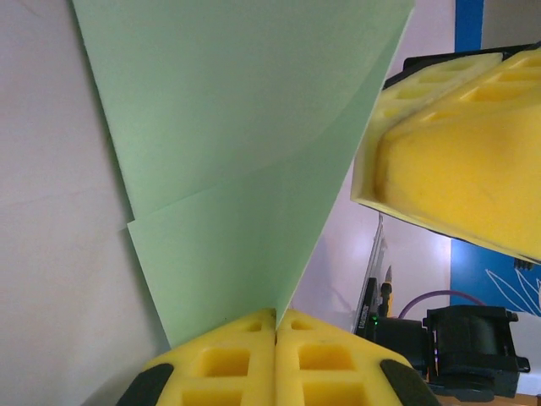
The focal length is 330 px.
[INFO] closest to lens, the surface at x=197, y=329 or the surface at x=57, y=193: the surface at x=57, y=193
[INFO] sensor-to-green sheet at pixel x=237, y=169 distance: 3 inches
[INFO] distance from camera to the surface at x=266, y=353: 3 inches
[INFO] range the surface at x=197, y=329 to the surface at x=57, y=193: 2 inches
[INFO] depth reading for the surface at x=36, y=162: 2 inches
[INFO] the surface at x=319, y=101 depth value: 3 inches
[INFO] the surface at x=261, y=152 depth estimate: 3 inches
